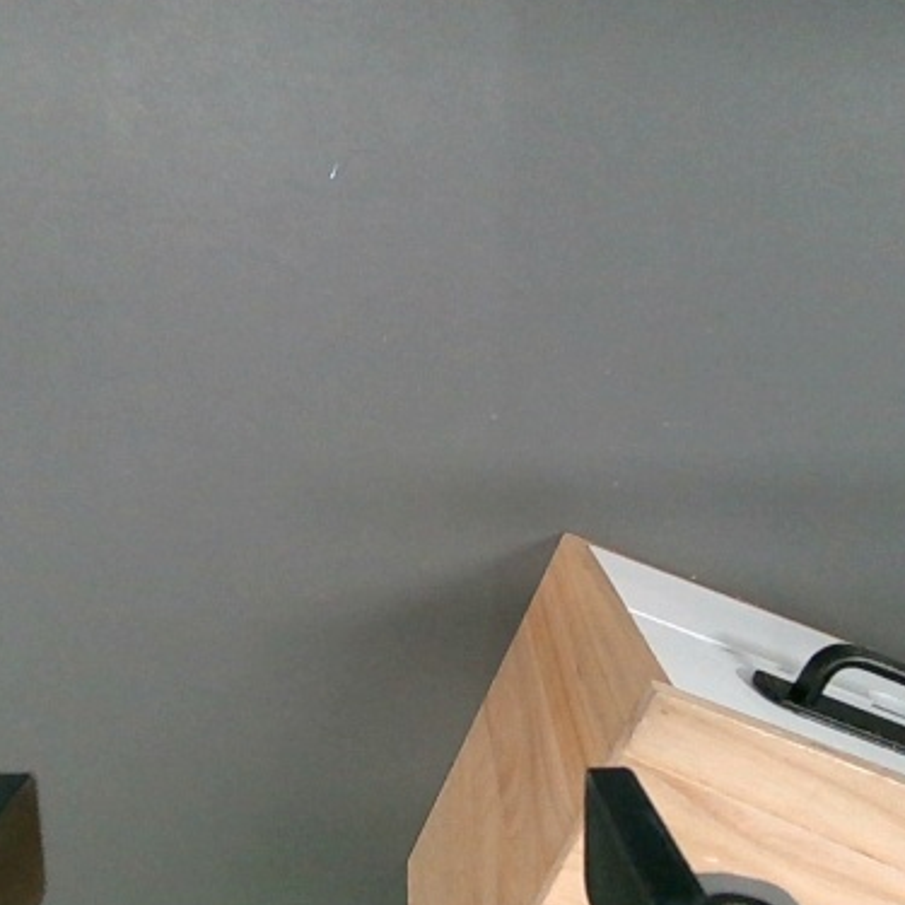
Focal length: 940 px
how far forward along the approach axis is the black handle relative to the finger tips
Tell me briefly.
25.7cm forward.
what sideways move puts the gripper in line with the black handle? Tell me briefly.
Probably 20.3cm right.
